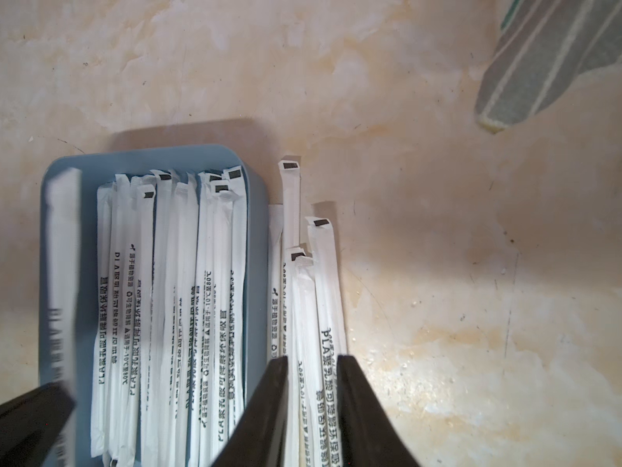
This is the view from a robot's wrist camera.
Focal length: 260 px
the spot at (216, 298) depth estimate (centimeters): 19.3
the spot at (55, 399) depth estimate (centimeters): 14.2
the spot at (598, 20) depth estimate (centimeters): 14.8
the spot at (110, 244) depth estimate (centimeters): 22.9
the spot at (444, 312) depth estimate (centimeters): 16.6
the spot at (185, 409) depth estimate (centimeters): 20.4
